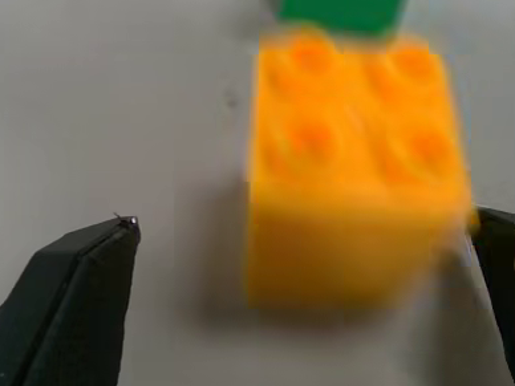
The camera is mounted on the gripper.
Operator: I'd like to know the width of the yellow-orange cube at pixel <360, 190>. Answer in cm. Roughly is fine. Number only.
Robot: 3
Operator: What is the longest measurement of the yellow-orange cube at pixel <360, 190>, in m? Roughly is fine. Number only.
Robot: 0.05
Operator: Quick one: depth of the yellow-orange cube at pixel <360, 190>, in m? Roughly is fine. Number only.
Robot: 0.08
